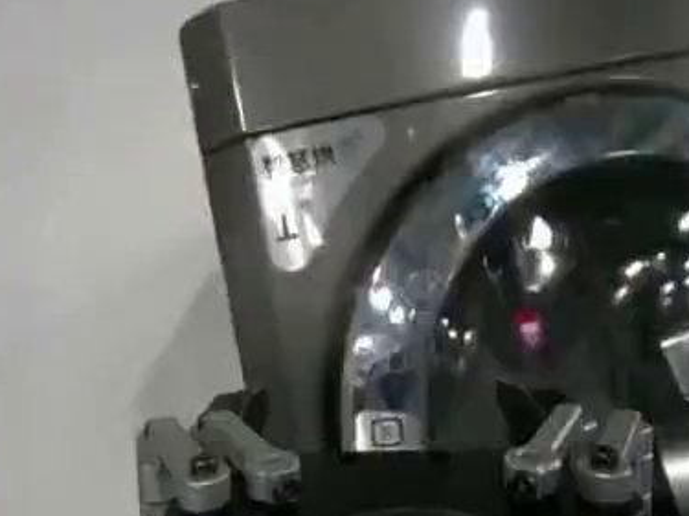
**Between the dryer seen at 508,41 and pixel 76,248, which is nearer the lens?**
dryer seen at 508,41

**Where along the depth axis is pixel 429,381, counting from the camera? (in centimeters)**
51.4

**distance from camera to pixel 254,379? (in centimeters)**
54.0

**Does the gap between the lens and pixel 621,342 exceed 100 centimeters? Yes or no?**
no

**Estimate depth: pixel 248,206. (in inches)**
21.3

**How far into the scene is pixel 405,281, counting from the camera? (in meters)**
0.517

